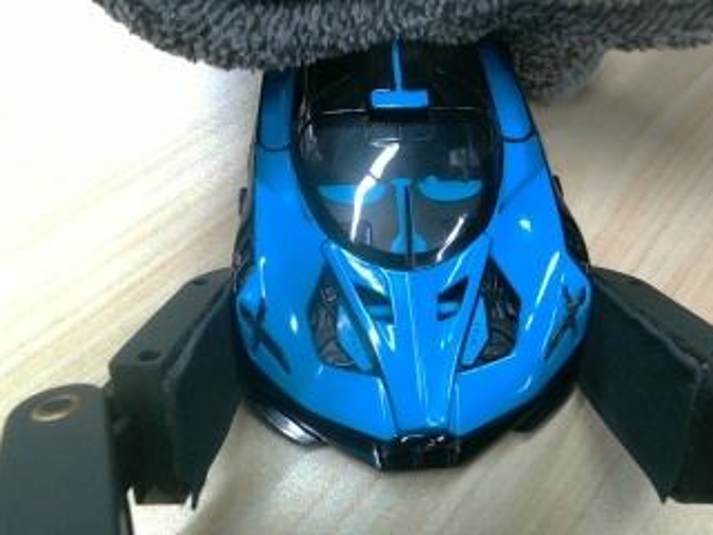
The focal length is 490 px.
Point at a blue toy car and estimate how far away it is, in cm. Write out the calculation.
Location: (411, 261)
Edge pixels: (392, 43), (425, 468)
Apparent span = √((425 − 392)² + (468 − 43)²) = 426 px
Real span ≈ 7.7 cm
Depth = focal length × real span ÷ apparent span = 490 × 7.7 ÷ 426 = 8.9 cm
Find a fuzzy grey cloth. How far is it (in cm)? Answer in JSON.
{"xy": [250, 34], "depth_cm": 8.8}
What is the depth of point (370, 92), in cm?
8.9
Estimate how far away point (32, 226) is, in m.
0.123
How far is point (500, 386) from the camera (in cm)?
7.6
